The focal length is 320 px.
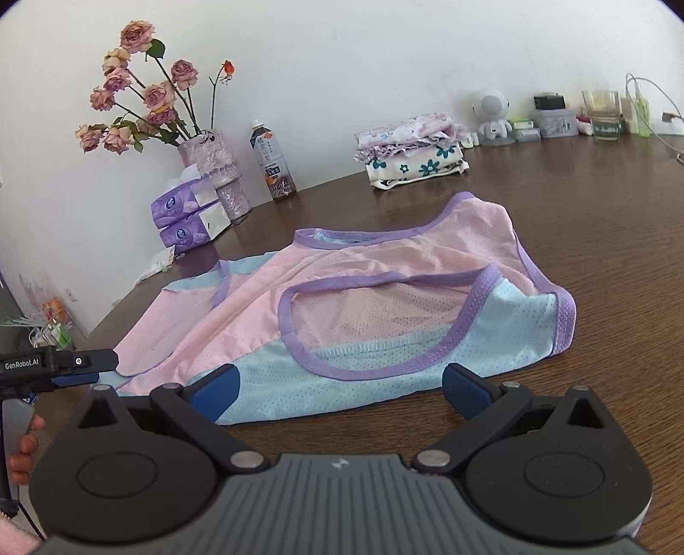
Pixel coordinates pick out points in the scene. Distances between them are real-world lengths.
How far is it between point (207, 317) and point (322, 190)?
1.511ft

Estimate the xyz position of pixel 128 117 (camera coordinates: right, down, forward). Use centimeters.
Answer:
(-65.6, -52.6, 70.7)

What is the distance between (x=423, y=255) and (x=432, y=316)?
69mm

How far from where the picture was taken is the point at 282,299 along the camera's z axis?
27.9cm

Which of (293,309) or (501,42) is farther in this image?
(501,42)

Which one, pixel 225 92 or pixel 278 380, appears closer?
pixel 278 380

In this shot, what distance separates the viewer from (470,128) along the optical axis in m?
0.631

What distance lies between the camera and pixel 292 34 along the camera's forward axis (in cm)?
56.5

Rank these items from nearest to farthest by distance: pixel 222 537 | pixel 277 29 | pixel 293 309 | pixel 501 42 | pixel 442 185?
pixel 222 537
pixel 293 309
pixel 442 185
pixel 501 42
pixel 277 29

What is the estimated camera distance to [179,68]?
1.626 feet

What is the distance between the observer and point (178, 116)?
575 millimetres

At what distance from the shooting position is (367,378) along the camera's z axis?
178 mm

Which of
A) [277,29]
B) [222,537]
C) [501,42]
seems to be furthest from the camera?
[277,29]

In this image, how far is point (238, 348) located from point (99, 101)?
0.748m

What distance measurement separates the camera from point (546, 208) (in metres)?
0.284

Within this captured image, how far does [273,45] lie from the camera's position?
0.583m

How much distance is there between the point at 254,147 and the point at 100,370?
0.625 metres

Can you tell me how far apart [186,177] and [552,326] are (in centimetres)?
71.4

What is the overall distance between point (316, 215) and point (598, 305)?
1.428 ft

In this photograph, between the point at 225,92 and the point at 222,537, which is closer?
the point at 222,537

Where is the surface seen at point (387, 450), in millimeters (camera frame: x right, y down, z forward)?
(22, 78, 139)

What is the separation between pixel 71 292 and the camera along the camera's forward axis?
1.248 meters

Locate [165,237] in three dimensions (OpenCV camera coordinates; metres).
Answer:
(-0.402, -0.119, 0.641)
